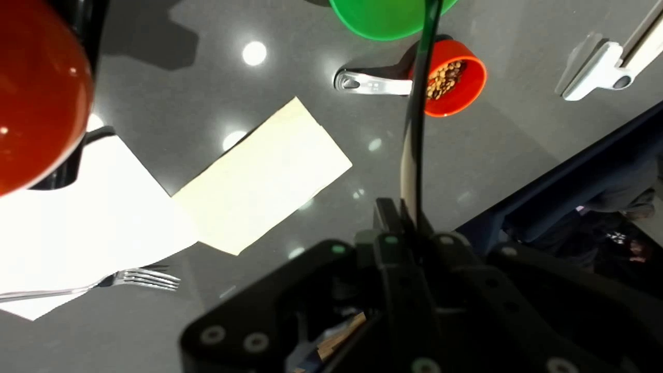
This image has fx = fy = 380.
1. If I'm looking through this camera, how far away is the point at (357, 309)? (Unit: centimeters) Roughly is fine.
13
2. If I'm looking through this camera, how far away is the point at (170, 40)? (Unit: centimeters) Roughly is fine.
22
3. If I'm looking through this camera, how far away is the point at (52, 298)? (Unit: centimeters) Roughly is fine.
33
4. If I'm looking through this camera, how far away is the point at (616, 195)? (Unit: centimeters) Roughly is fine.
273
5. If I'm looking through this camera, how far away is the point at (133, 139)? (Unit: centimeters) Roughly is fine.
26
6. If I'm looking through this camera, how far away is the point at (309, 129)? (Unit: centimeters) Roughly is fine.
34
